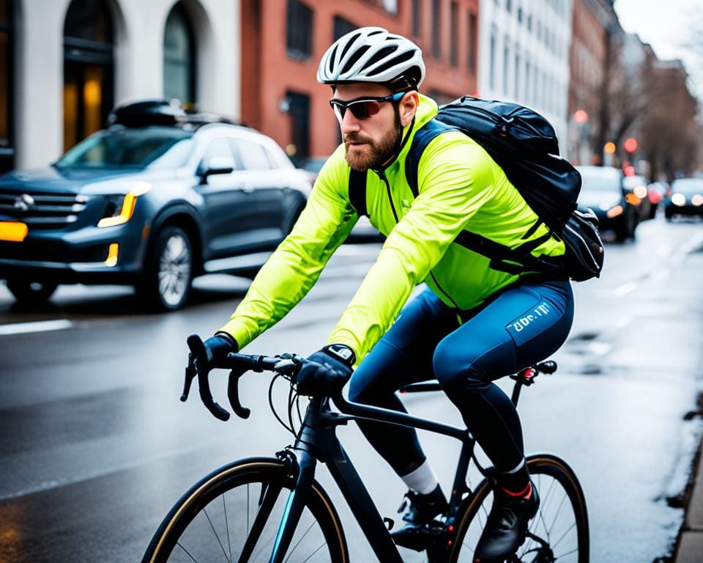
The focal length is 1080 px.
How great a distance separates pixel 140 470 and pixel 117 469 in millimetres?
121

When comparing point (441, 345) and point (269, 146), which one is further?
point (269, 146)

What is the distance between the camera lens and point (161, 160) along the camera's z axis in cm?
1147

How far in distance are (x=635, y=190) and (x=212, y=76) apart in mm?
14414

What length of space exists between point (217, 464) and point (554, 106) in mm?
63033

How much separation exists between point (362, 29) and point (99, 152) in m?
9.34

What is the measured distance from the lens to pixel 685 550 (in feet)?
14.0

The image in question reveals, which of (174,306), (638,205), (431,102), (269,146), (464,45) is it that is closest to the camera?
(431,102)

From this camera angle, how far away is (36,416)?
21.0 ft

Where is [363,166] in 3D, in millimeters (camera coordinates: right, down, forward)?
(33, -318, 2982)

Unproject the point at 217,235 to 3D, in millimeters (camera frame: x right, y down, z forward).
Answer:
(-1471, -501, 11852)

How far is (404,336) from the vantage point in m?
3.50

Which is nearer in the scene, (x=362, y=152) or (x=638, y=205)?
(x=362, y=152)

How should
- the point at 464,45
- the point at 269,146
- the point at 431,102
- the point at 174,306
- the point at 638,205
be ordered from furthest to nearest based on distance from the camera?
1. the point at 464,45
2. the point at 638,205
3. the point at 269,146
4. the point at 174,306
5. the point at 431,102

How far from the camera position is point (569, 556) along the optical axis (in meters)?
3.80

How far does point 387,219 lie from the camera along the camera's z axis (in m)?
3.23

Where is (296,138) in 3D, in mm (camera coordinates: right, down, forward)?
(-1503, -3873, 29438)

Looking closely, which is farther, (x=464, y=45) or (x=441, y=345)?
(x=464, y=45)

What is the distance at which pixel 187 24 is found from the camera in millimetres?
24547

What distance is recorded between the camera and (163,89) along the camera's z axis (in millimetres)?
23672

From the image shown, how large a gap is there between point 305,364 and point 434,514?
4.00ft

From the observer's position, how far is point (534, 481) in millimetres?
3533

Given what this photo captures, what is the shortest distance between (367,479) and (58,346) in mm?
4298
